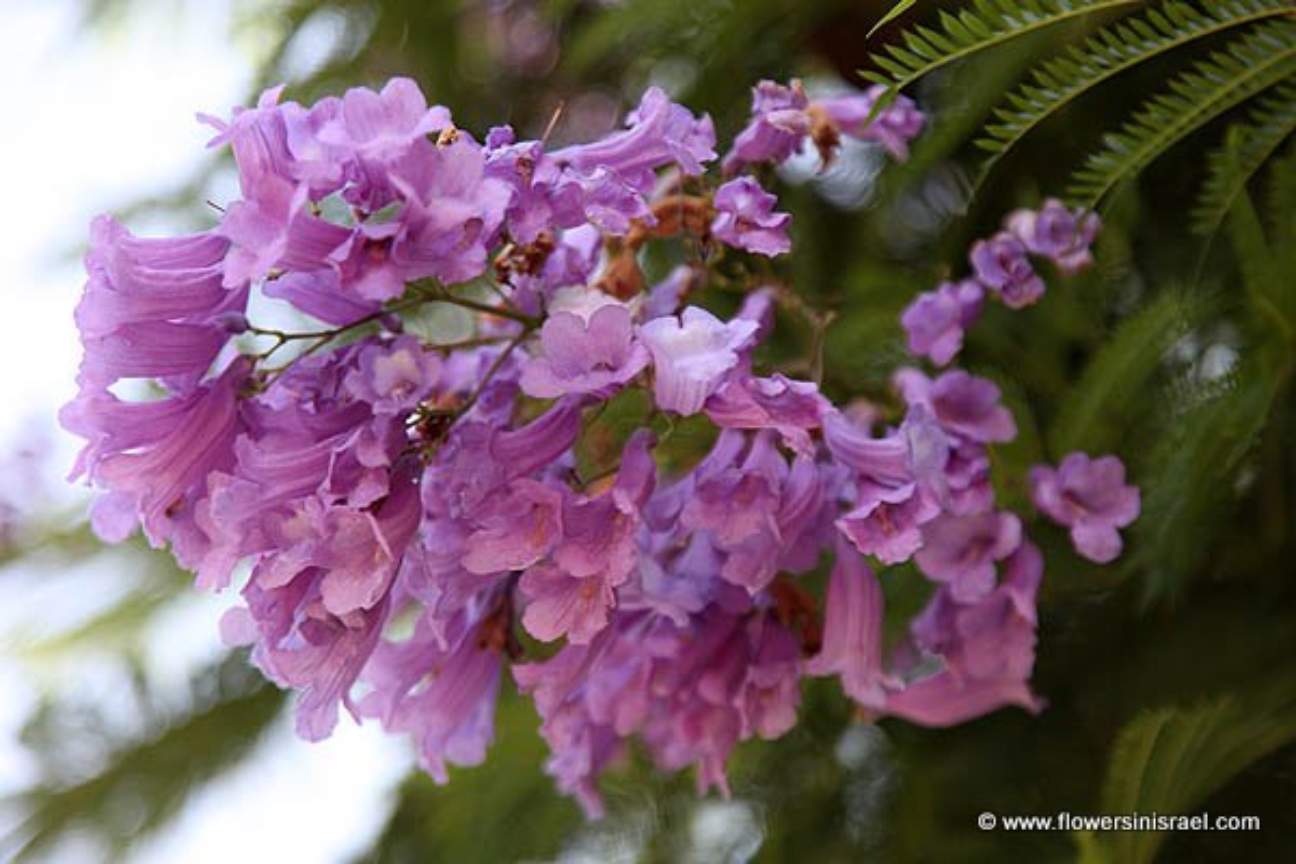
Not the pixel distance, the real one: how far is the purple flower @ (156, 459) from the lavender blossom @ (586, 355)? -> Roughly 10.2 centimetres
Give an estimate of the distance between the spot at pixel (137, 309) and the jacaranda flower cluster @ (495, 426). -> Roughly 8.7 centimetres
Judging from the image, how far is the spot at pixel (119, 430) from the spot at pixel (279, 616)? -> Roughly 5.6 centimetres
